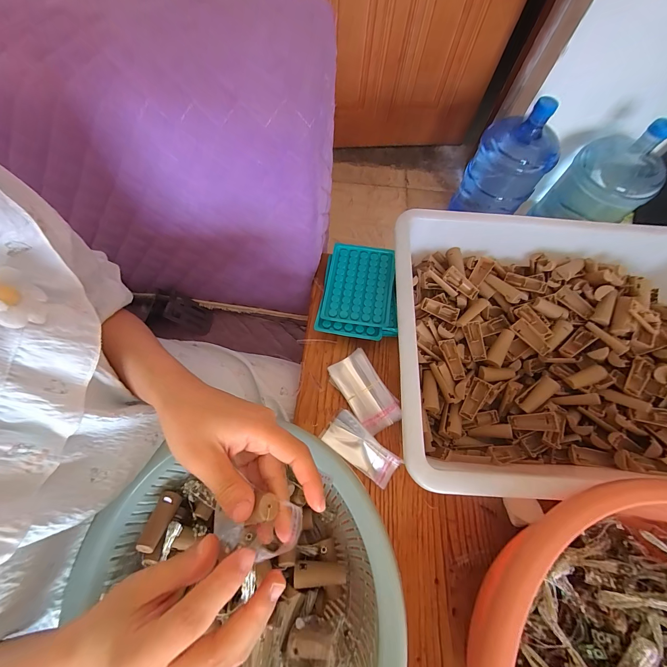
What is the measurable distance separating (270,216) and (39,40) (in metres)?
0.257

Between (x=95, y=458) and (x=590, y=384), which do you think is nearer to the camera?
(x=95, y=458)

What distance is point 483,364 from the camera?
372 mm

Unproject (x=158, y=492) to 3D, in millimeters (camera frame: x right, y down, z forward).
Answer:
(-183, 167, 316)

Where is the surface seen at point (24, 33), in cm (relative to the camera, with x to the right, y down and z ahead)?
(-29.3, -28.5, 28.6)

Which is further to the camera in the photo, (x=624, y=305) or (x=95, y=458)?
(x=624, y=305)

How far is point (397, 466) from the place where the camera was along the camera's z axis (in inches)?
14.82

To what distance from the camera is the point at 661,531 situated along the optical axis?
0.296 meters

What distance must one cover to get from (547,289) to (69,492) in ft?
1.738

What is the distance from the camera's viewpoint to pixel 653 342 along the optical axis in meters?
0.354

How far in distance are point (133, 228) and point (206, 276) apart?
112mm

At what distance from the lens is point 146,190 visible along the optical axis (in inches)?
14.21

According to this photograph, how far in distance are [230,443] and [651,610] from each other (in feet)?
1.339

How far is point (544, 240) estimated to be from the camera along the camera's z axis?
0.388 m

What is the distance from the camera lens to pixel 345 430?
0.386 m

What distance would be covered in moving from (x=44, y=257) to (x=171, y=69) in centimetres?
22.1

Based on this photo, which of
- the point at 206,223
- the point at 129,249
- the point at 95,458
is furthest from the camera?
the point at 129,249

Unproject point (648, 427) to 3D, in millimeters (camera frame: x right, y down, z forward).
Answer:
(353, 105, 337)

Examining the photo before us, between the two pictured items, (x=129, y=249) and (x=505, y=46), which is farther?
(x=505, y=46)

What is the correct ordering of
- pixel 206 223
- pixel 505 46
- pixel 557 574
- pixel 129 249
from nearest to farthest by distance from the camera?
pixel 557 574, pixel 206 223, pixel 129 249, pixel 505 46

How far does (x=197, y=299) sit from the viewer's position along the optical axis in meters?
0.539

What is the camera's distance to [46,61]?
28.7 cm

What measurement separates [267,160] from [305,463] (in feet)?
0.972
